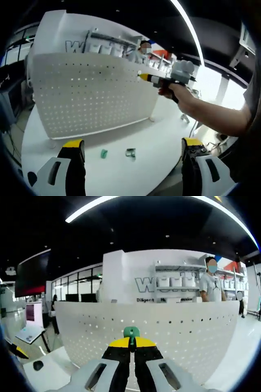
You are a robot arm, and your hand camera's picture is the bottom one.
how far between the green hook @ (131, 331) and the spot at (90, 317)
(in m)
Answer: 0.152 m
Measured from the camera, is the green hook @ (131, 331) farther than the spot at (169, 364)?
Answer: Yes
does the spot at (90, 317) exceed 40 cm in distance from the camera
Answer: No
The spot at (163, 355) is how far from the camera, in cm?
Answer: 16.5 cm
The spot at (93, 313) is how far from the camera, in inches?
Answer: 8.4 in
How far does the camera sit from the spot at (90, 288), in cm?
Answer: 375.0 cm
